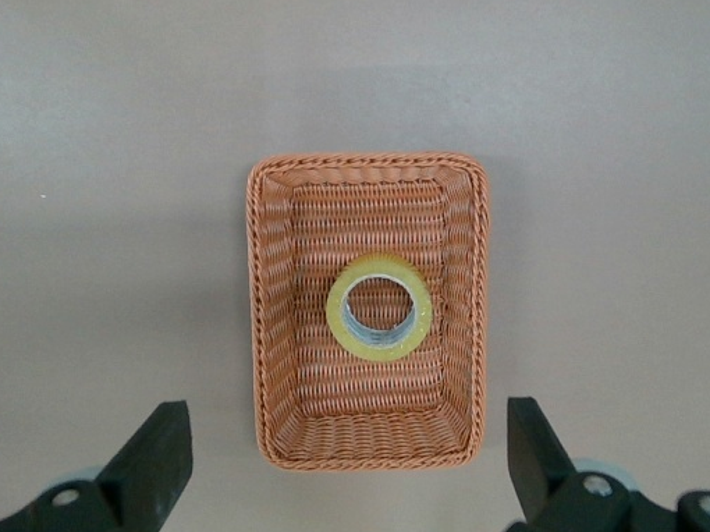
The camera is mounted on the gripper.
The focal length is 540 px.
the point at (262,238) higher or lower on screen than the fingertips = higher
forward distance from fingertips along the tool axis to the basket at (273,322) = 16.1 inches
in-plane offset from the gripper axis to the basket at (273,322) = 4.2 inches left / 4.2 inches down
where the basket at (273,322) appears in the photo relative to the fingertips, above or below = above
